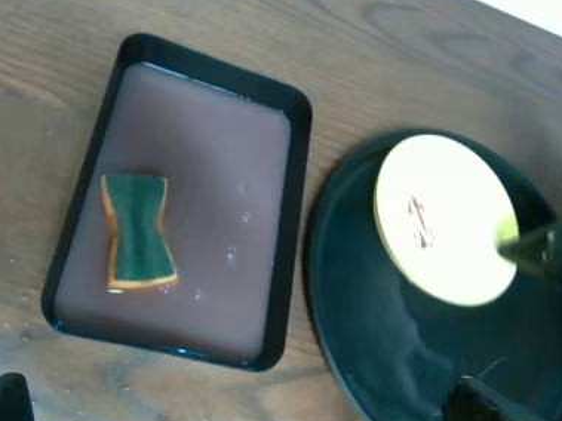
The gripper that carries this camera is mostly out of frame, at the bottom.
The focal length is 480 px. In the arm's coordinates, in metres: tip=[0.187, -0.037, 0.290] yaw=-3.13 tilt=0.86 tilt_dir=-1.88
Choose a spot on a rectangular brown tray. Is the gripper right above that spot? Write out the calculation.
Rectangular brown tray: pixel (205, 186)
Spot straight below the gripper: (98, 401)
Error right in the picture ≈ 0.074 m
Error up in the picture ≈ 0.186 m
Picture right, in the arm's axes = (cos(yaw), sin(yaw)) = (cos(-3.13), sin(-3.13)) = (-1.000, -0.012)
Picture up, in the arm's axes = (-sin(yaw), cos(yaw)) = (0.012, -1.000)
Move = error right × picture right + error up × picture up = 0.074 × (-1.000, -0.012) + 0.186 × (0.012, -1.000) = (-0.072, -0.187) m
Target = tip + move = (0.187, -0.037) + (-0.072, -0.187) = (0.115, -0.224) m
Length of the move = √((-0.072)² + (-0.187)²) = 0.200 m
Lined up (within 0.02 m)? 0.200 ≥ 0.02, so no
